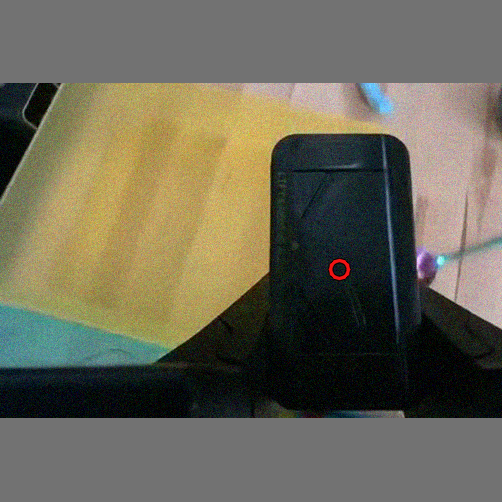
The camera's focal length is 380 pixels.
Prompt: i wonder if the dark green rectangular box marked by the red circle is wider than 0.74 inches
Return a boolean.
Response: true

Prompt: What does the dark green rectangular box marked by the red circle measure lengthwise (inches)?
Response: close to 2.2 inches

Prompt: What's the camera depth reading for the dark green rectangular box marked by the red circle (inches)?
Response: Around 3.0 inches.

